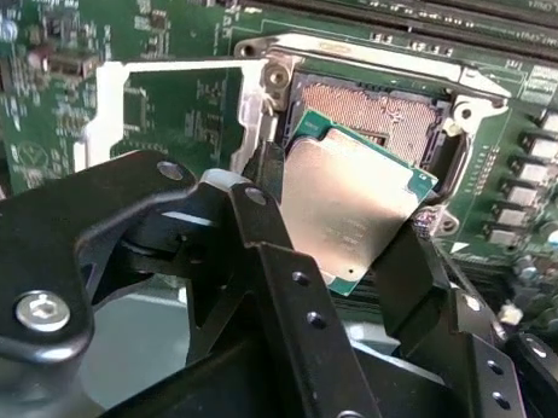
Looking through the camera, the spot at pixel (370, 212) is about 14.7 centimeters away.
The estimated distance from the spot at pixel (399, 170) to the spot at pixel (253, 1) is 7.6 centimeters.
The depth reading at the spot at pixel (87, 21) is 17.5 centimeters.
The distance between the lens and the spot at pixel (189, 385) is 6.5 centimeters.
